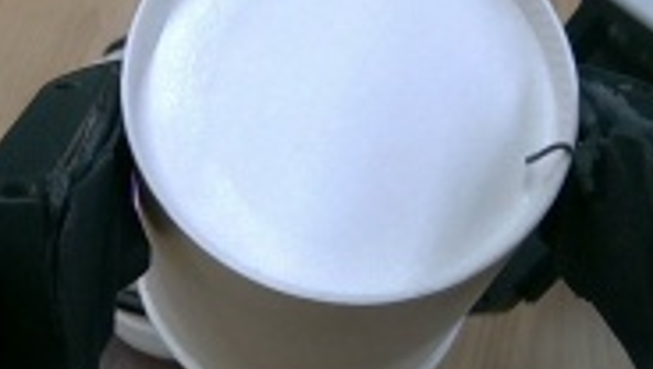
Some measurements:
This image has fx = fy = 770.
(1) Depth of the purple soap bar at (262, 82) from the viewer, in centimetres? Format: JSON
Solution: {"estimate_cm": null}
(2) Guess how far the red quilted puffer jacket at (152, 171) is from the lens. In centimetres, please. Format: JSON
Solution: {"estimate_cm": null}
